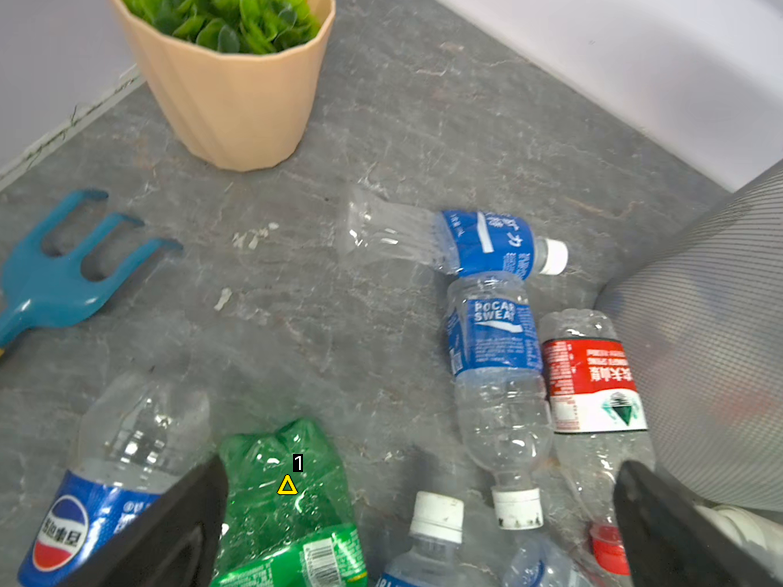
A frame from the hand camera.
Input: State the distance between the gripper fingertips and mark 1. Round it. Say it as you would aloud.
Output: six inches
